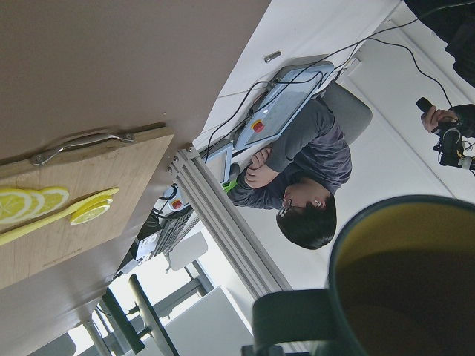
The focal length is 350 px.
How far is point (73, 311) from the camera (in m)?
1.120
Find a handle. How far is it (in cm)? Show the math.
Pixel: (289, 315)
Opposite edges: (252, 327), (331, 310)
Size in pixels = √((331 − 252)² + (327 − 310)²) = 81 px
Real size ≈ 2.7 cm
Distance from the camera = focal length × real size ÷ size in pixels = 350 × 2.7 ÷ 81 = 11.7 cm
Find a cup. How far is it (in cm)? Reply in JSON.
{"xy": [398, 296], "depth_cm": 16.7}
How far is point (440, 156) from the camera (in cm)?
93.5
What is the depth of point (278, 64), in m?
0.777
